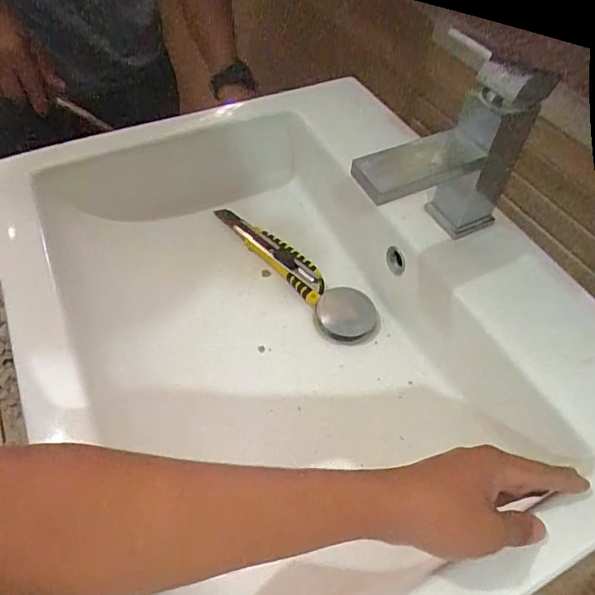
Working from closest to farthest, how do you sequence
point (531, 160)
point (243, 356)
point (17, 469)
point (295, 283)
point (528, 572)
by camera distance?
point (17, 469), point (528, 572), point (531, 160), point (243, 356), point (295, 283)

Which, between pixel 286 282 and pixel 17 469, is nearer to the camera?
pixel 17 469

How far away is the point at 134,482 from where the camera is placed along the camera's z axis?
0.853 feet

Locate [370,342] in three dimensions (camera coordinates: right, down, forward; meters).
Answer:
(0.080, 0.049, 0.528)

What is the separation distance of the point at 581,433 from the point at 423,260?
196 mm

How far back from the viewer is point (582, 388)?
0.386m

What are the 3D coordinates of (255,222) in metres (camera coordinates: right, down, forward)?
(-0.058, -0.102, 0.661)

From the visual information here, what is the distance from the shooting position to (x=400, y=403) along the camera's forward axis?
483 mm

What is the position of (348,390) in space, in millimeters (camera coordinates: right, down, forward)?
(52, 94, 490)

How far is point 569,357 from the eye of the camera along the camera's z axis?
1.315 ft

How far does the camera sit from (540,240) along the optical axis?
532 millimetres

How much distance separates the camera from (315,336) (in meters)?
0.536

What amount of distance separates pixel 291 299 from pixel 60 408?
0.897 feet

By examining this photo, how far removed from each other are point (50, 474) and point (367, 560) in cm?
24.6

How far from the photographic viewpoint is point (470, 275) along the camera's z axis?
1.492ft

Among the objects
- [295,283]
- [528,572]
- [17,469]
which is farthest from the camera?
[295,283]

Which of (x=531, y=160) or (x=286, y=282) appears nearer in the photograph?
(x=531, y=160)

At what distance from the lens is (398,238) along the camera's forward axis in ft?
1.648

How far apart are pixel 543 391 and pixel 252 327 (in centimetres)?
28.9

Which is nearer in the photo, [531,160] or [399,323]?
[531,160]

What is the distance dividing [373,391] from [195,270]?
0.809ft

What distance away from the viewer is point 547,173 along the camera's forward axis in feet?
1.523

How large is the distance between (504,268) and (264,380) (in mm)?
254
